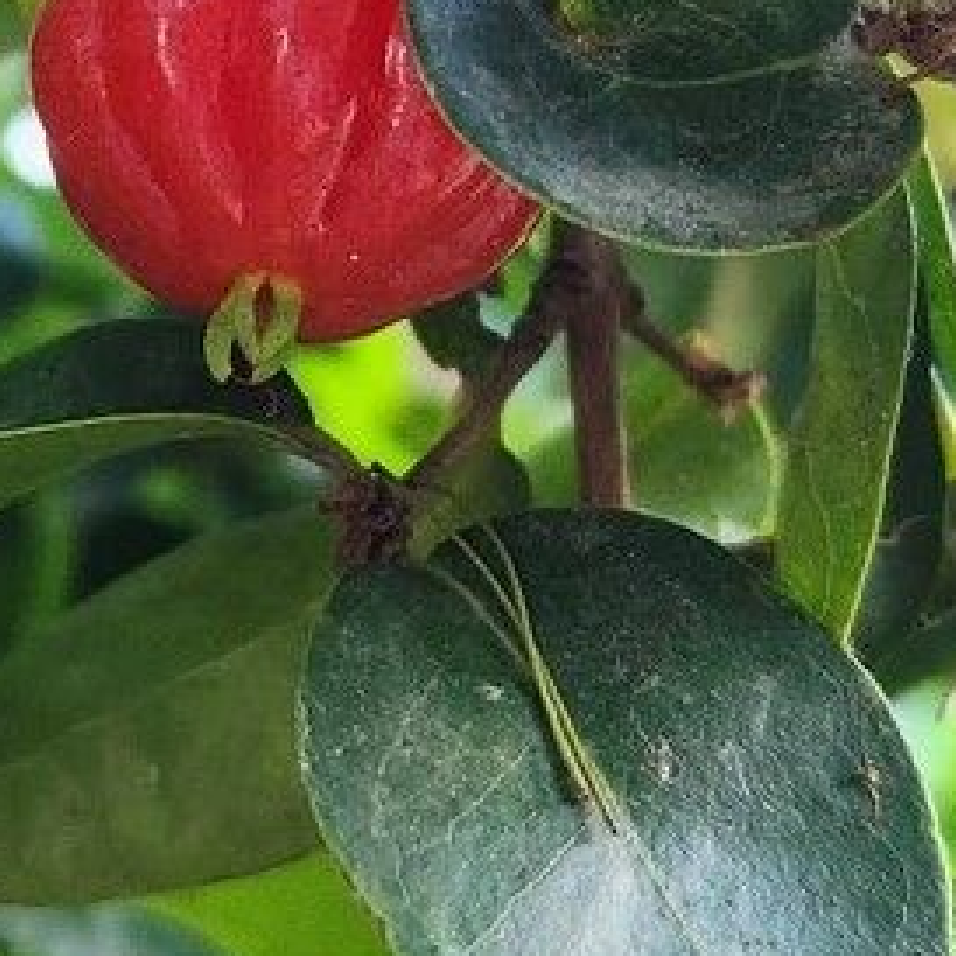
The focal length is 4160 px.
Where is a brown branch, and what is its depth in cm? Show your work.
Position in the image: (597, 365)
Edges: (586, 229), (607, 506)
Span in pixels = sqrt((607 - 586)^2 + (506 - 229)^2) = 278 px
True span: about 1.5 cm
Distance from the camera = focal length * true span / span in pixels = 4160 * 1.5 / 278 = 22.4 cm
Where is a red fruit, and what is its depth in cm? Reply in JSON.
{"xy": [264, 110], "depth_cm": 20.3}
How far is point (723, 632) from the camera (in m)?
0.203
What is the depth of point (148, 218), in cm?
20.6
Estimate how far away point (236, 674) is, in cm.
23.5
